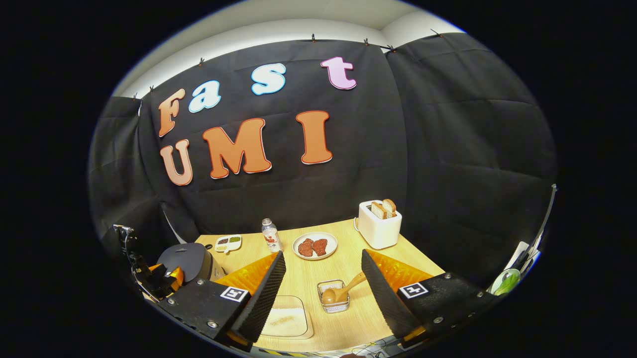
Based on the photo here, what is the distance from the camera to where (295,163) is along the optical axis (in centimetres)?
78.1

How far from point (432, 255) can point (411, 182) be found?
0.530 m

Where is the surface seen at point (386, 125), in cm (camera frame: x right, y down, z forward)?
(36.9, -36.1, 78.4)

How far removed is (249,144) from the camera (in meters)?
0.727

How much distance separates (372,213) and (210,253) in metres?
0.634

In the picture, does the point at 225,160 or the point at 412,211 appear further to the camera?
the point at 412,211

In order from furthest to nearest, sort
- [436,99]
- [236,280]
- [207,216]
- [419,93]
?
1. [207,216]
2. [419,93]
3. [436,99]
4. [236,280]

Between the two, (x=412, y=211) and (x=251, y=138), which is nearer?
(x=251, y=138)

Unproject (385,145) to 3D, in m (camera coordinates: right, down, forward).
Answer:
(0.362, -0.227, 0.814)

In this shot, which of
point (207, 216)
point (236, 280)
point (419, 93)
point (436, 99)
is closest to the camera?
point (236, 280)

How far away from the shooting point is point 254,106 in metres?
0.677

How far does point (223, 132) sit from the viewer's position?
2.236 ft

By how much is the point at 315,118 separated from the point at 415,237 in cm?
98.6

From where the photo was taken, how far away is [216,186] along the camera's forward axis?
75.7 cm

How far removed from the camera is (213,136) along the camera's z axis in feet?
2.216

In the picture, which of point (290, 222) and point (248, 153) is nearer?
point (248, 153)

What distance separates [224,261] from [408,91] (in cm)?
139.6

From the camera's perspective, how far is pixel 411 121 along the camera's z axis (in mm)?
748

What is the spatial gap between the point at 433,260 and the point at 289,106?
1.266 metres

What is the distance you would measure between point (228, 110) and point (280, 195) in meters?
0.600

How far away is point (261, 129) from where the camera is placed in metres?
0.714

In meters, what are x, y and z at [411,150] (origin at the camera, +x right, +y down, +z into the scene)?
(0.531, -0.205, 0.805)

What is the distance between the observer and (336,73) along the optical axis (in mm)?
679
